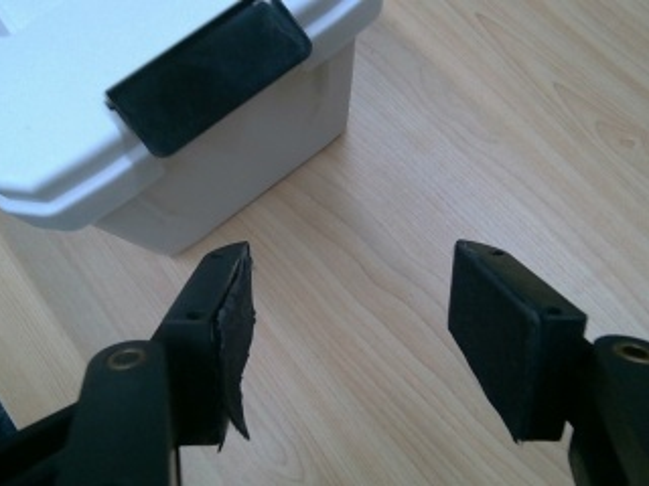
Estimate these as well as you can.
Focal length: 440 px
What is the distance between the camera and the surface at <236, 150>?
approximately 9 in
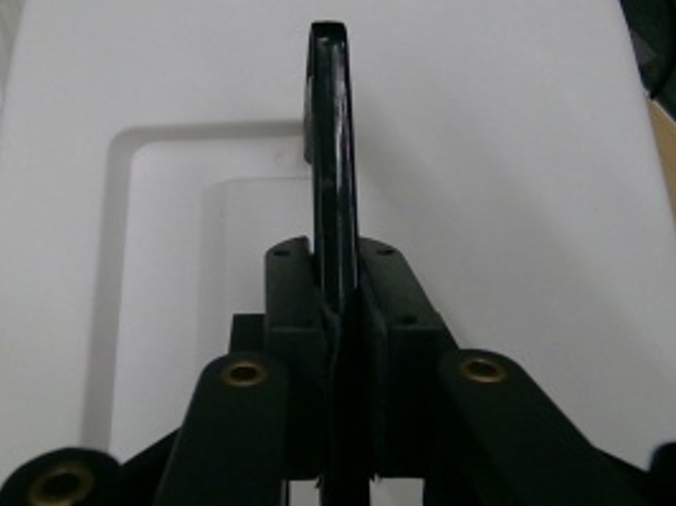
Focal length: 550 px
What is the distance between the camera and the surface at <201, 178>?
approximately 7 in
